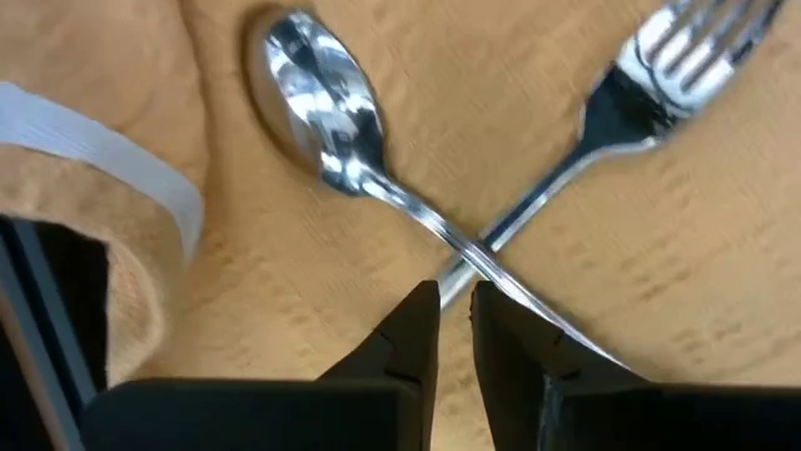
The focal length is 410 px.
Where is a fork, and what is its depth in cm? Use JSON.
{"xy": [682, 55], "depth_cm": 9.0}
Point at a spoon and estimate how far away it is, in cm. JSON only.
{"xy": [307, 80], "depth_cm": 10.4}
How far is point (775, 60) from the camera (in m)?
0.091
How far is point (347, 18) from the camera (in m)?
0.100
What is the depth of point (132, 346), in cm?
11.0
